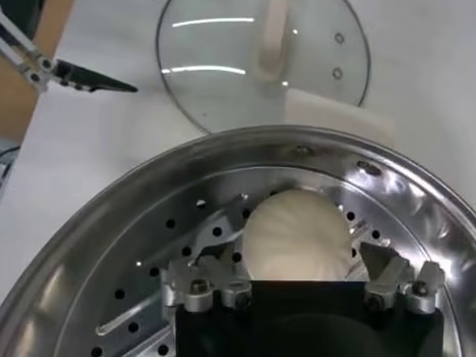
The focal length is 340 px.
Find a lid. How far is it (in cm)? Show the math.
Location: (224, 58)
Endpoints: (158, 55), (369, 55)
Apparent size = 369 - 158 = 211 px
True size ≈ 28.4 cm
Depth = focal length * true size / apparent size = 340 * 28.4 / 211 = 45.8 cm
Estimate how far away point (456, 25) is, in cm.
52.2
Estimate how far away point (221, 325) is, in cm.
13.2
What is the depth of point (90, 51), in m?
0.406
